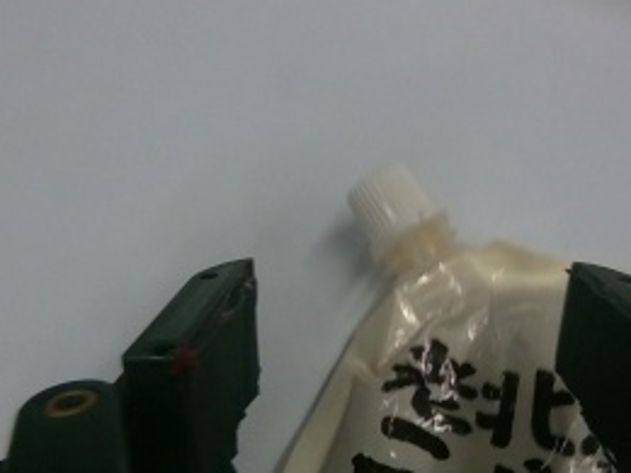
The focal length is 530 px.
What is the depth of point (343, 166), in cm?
15.7
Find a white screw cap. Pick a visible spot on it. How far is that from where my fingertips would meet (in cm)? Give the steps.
Where the fingertips would meet: pixel (406, 316), depth ≈ 11.4 cm
White screw cap: pixel (389, 200), depth ≈ 12.6 cm
Ahead = object depth − fingertip depth = 12.6 − 11.4 = 1.2 cm
Right of the fingertips ≈ -0.3 cm
Down from the fingertips ≈ -2.7 cm
Straight-line distance = √(ahead² + right² + down²) = √(1.2² + (-0.3)² + (-2.7)²) = 3.0 cm
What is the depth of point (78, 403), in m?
0.067
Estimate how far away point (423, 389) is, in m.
0.111
